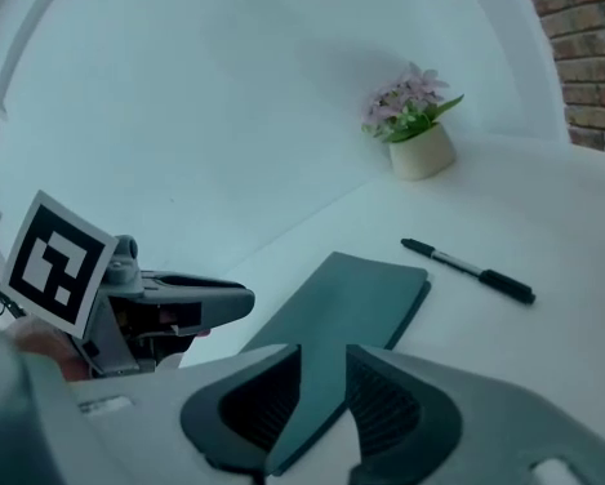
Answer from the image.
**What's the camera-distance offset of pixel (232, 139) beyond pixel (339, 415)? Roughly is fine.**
316 mm

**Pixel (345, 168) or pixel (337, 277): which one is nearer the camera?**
pixel (337, 277)

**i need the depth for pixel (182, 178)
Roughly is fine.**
468 mm

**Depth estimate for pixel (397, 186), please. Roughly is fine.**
355 mm

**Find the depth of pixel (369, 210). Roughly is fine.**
347 mm

